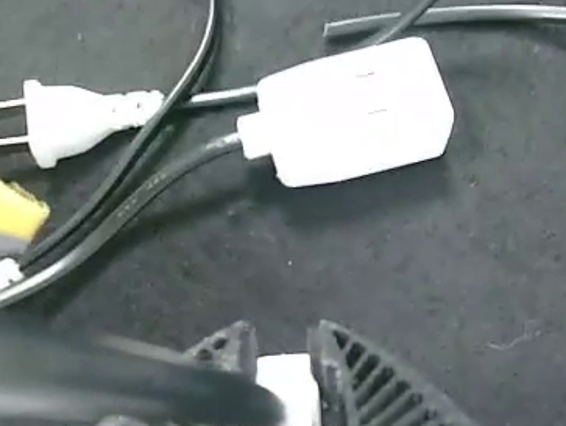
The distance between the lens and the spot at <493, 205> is 7.7 inches.
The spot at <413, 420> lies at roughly 4.0 inches from the camera.
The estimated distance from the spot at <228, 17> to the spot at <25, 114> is 2.7 inches.
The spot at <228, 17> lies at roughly 8.9 inches from the camera.
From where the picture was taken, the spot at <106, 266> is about 7.9 inches away.
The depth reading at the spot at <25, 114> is 8.7 inches.
